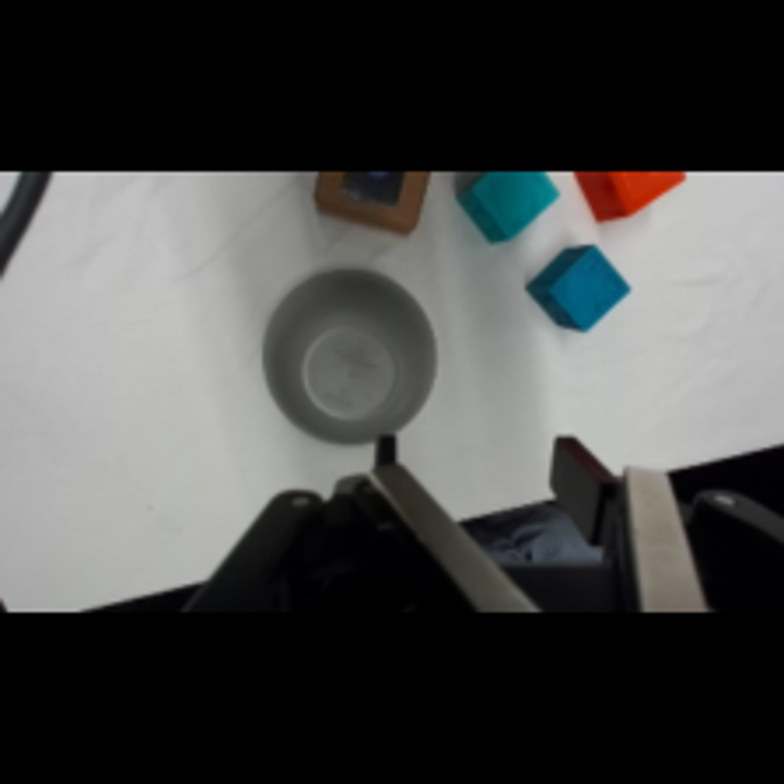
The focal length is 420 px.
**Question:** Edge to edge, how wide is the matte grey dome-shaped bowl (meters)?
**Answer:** approximately 0.160 m

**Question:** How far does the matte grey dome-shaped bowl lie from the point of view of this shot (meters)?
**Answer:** approximately 0.395 m

